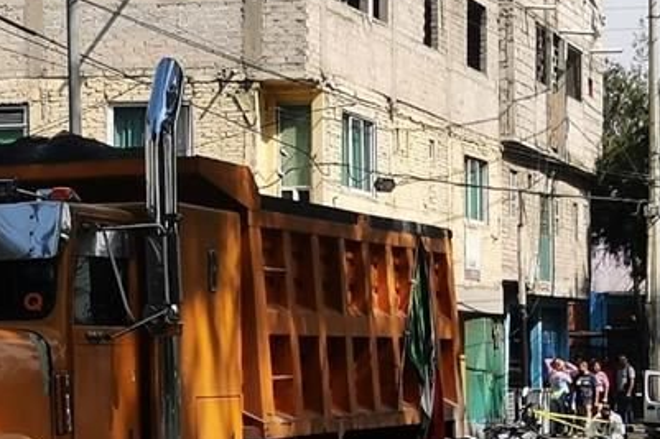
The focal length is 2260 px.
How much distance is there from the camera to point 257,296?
13934 millimetres

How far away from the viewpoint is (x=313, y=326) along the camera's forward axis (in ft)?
49.4

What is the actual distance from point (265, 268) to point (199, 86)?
2575 centimetres

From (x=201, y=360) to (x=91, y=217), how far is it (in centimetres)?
141

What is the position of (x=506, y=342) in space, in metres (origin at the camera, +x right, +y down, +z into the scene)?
(3.88, 2.73, 50.12)

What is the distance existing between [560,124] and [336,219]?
137 feet

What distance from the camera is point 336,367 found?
51.4 feet

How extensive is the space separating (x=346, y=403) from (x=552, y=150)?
40.4 meters

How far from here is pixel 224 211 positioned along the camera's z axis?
44.9 feet

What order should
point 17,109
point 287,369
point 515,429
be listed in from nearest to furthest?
1. point 287,369
2. point 515,429
3. point 17,109

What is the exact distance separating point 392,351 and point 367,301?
711 mm

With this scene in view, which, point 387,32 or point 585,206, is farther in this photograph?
point 585,206

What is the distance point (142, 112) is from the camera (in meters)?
39.2

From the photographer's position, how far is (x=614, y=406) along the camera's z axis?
5644 centimetres

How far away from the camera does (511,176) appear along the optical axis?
172ft

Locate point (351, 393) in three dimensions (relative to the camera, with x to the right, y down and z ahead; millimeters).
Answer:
(150, 1224, 15847)

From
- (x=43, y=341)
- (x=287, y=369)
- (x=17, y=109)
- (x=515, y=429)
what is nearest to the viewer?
(x=43, y=341)

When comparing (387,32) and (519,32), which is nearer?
(387,32)

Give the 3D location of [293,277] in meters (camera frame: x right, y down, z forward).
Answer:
(-0.24, 0.38, 14.80)

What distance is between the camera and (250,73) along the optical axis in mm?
39587

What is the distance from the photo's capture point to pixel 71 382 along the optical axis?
11889 millimetres

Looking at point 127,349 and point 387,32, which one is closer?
point 127,349

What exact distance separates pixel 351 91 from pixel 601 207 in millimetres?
21891
